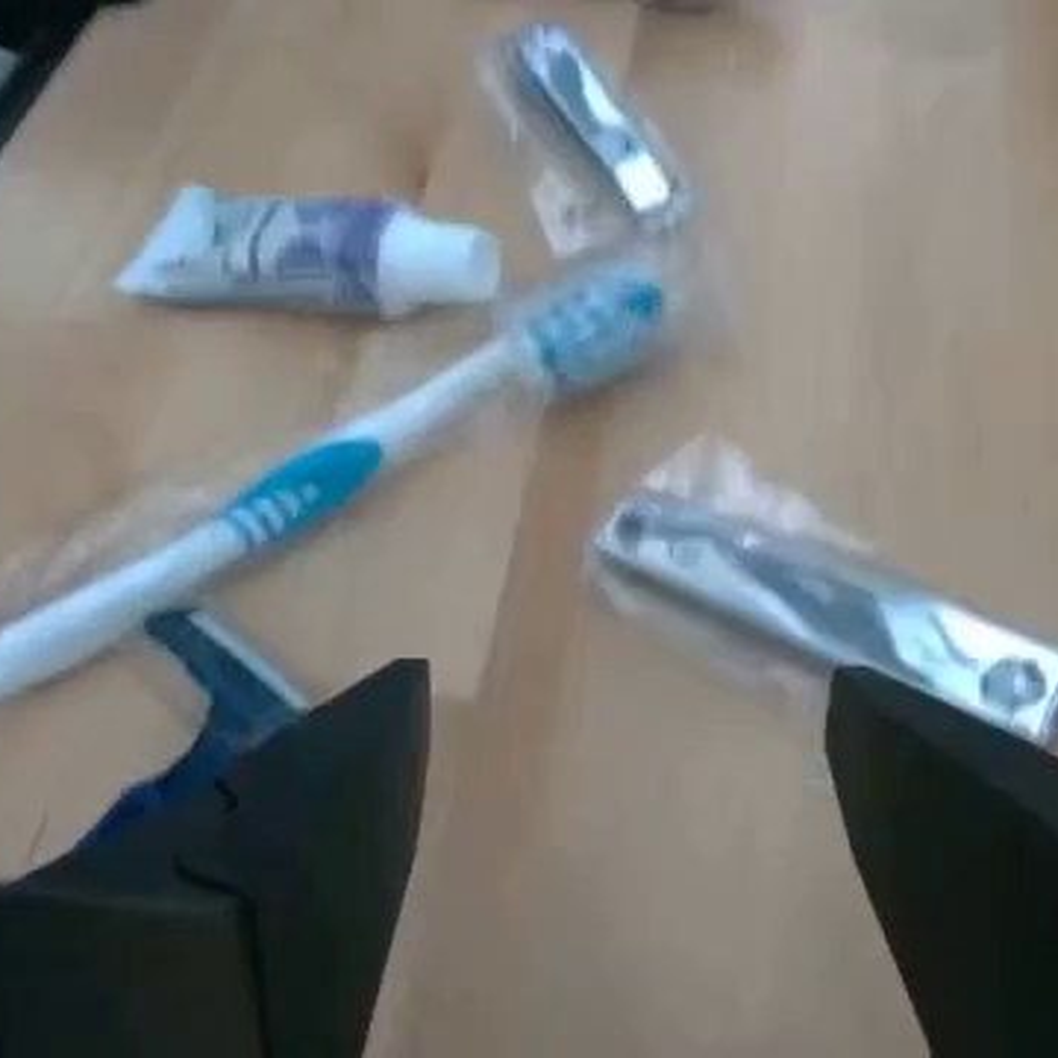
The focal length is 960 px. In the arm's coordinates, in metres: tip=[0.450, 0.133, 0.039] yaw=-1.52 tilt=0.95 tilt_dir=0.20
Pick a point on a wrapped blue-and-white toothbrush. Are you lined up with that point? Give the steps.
Wrapped blue-and-white toothbrush: at (318, 486)
Spot straight below the gripper: (692, 817)
Error right in the image ≈ -0.067 m
Error up in the image ≈ 0.064 m
Image right, in the arm's axes = (cos(yaw), sin(yaw)) = (cos(-1.52), sin(-1.52)) = (0.051, -0.999)
Image up, in the arm's axes = (-sin(yaw), cos(yaw)) = (0.999, 0.051)
Move = error right × image right + error up × image up = -0.067 × (0.051, -0.999) + 0.064 × (0.999, 0.051) = (0.061, 0.070) m
New position = tip + move = (0.450, 0.133) + (0.061, 0.070) = (0.511, 0.203) m
Distance to move = √(0.061² + 0.070²) = 0.093 m
Lined up (within 0.02 m)? 0.093 ≥ 0.02, so no
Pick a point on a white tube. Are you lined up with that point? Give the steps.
White tube: at (298, 251)
Spot straight below the gripper: (692, 817)
Error right in the image ≈ -0.076 m
Error up in the image ≈ 0.122 m
Image right, in the arm's axes = (cos(yaw), sin(yaw)) = (cos(-1.52), sin(-1.52)) = (0.051, -0.999)
Image up, in the arm's axes = (-sin(yaw), cos(yaw)) = (0.999, 0.051)
Move = error right × image right + error up × image up = -0.076 × (0.051, -0.999) + 0.122 × (0.999, 0.051) = (0.118, 0.082) m
New position = tip + move = (0.450, 0.133) + (0.118, 0.082) = (0.568, 0.215) m
Distance to move = √(0.118² + 0.082²) = 0.144 m
Lined up (within 0.02 m)? 0.144 ≥ 0.02, so no
